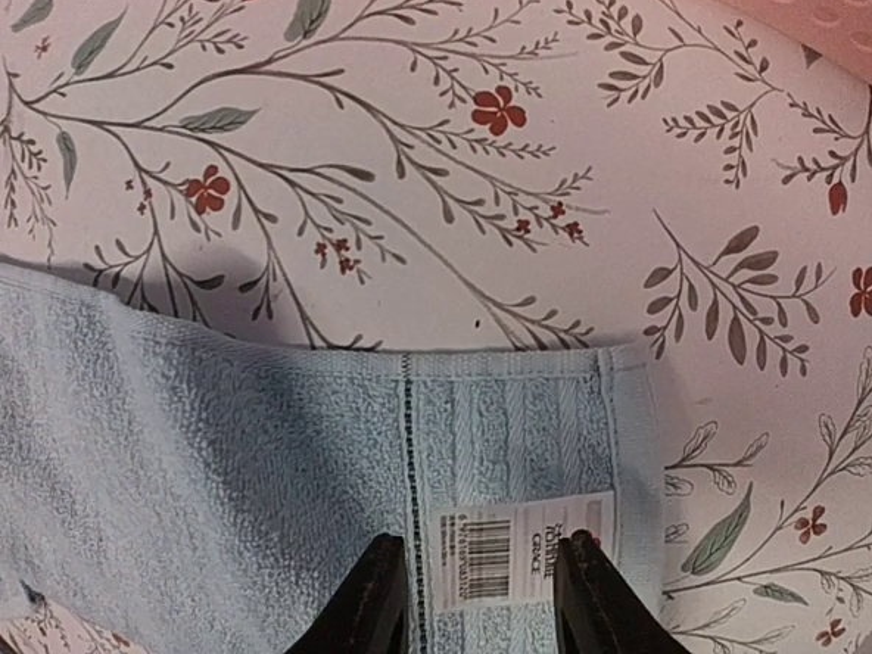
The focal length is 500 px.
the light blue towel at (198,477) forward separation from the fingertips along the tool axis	2.0 cm
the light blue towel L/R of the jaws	left
